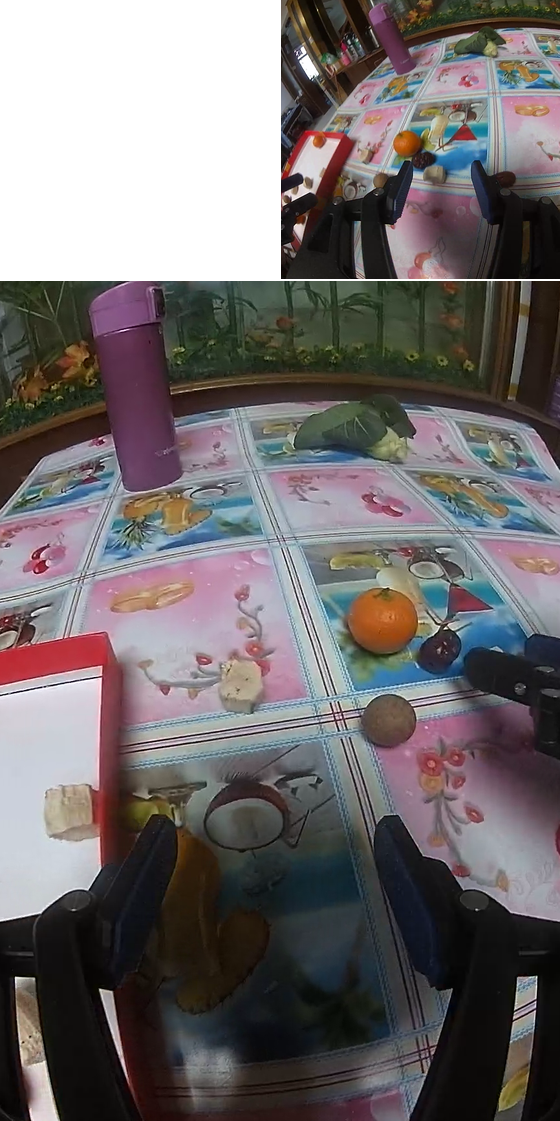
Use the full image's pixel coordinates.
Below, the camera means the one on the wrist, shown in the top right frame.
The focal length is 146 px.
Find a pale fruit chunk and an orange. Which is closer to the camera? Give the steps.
Pale fruit chunk: at (434, 174), depth: about 14.1 cm
Orange: at (407, 143), depth: about 17.3 cm
Comparison: 14.1 < 17.3
Closer to the camera: pale fruit chunk
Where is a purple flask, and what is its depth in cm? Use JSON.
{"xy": [392, 39], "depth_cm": 32.7}
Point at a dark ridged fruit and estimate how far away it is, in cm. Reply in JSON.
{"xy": [423, 159], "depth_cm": 16.7}
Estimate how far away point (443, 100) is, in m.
0.25
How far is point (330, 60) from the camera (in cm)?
134.4
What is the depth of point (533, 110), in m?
0.18
